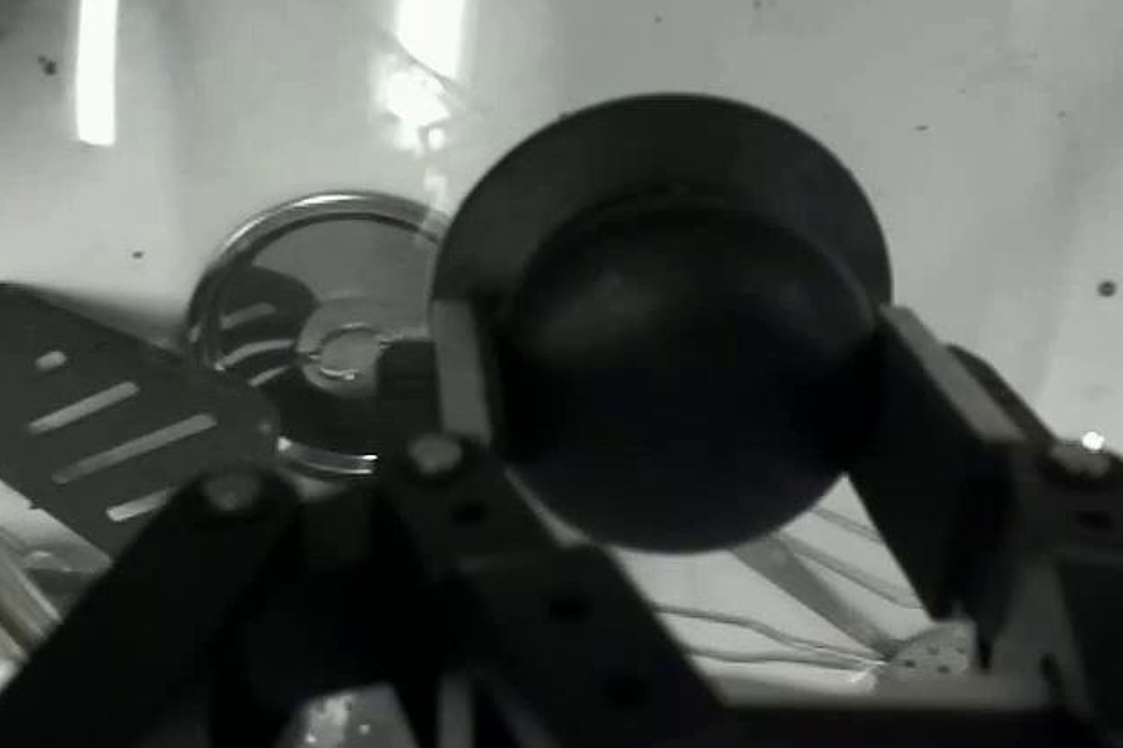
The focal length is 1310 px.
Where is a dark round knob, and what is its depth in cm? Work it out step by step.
Location: (688, 322)
Endpoints: (687, 200), (687, 550)
Size in pixels = 550 - 200 = 350 px
Real size ≈ 4.3 cm
Depth = focal length · real size / size in pixels = 1310 · 4.3 / 350 = 16.1 cm
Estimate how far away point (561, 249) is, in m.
0.16
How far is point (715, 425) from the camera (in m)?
0.15
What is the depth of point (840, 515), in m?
0.41
